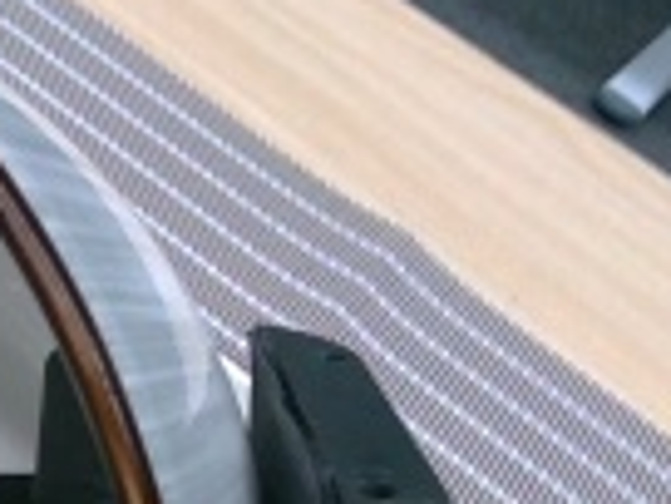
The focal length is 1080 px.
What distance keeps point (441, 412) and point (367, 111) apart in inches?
4.15

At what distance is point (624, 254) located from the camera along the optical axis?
12.97 inches

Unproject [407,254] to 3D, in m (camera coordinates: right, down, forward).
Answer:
(0.017, 0.001, 0.290)

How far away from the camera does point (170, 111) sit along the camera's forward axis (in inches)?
11.49

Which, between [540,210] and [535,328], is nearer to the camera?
[535,328]

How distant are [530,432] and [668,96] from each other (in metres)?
1.570

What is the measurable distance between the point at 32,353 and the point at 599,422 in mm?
193

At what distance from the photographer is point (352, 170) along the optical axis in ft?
1.004

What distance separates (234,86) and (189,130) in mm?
27

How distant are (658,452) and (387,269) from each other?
0.079 m

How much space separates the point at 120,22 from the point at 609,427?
170mm

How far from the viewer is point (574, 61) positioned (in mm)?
1712

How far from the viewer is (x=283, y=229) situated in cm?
27.8

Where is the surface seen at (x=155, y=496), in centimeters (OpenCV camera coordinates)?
(-1.1, 1.5, 6.4)

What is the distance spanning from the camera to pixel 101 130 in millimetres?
275

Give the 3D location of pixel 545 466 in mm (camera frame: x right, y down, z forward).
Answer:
(47, 50, 261)

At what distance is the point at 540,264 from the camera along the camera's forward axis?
31.1cm

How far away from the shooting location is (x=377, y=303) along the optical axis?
0.274 metres

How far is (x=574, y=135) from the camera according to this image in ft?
1.183

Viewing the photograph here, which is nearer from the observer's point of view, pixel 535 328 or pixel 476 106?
pixel 535 328
